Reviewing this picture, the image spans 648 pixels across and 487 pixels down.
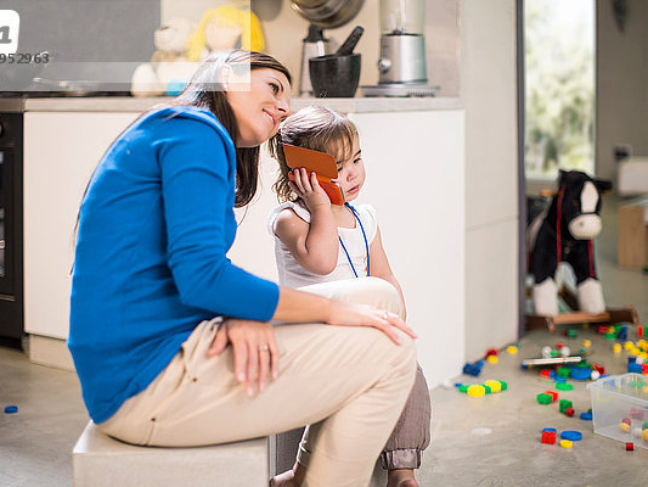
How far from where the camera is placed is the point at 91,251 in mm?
1360

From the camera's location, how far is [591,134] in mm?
7959

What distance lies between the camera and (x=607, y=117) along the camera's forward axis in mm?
7901

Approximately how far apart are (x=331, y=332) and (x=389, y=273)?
2.27 ft

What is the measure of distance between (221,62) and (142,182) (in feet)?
0.99

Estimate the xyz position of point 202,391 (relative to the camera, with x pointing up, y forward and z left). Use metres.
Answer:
(-0.23, 1.37, 0.19)

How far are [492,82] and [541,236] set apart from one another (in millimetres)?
759

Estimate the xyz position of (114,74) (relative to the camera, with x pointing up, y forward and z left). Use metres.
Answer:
(0.48, 2.48, 0.60)

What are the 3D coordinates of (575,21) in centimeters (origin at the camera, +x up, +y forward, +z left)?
(199, 782, -226)

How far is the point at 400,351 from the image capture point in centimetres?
144

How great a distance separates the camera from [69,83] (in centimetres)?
285

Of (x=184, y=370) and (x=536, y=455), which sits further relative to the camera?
(x=536, y=455)

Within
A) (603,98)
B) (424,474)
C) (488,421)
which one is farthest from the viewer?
(603,98)

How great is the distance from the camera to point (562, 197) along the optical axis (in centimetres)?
361

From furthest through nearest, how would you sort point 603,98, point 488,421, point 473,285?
point 603,98 → point 473,285 → point 488,421

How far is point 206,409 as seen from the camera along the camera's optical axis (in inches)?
53.9

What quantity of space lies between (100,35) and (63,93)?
2.76 ft

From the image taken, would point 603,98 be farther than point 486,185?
Yes

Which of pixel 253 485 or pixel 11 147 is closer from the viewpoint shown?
pixel 253 485

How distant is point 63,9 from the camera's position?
233cm

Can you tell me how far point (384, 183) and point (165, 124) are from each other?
128 cm

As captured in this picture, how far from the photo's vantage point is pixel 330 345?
55.3 inches

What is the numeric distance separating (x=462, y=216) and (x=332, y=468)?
5.76ft
